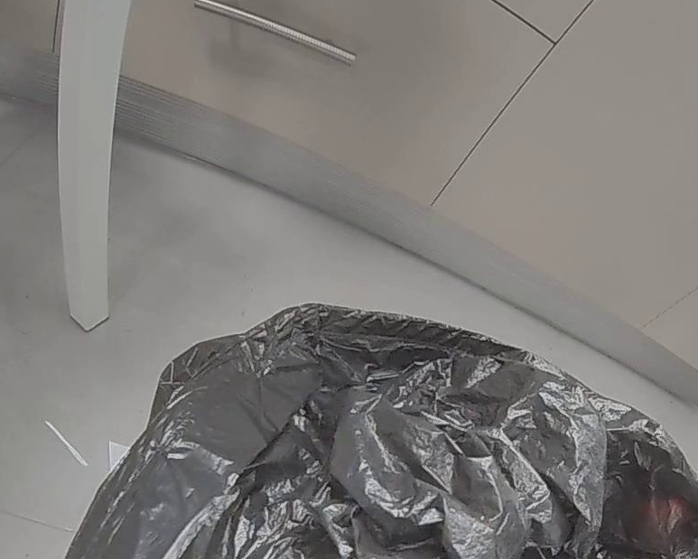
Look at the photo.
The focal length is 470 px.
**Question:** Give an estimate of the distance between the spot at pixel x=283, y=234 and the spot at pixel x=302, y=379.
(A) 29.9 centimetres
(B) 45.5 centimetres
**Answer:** B

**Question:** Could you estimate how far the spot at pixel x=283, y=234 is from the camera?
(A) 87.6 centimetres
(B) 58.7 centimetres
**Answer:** B

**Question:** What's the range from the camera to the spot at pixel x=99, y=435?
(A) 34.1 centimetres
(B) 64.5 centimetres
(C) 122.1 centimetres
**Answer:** A

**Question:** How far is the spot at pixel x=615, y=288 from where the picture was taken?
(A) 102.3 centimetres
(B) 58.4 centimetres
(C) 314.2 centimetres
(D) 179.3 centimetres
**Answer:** B

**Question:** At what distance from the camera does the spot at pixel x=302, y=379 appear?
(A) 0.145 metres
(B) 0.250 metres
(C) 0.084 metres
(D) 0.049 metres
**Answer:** A

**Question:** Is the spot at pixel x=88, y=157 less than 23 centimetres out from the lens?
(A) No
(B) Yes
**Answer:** A

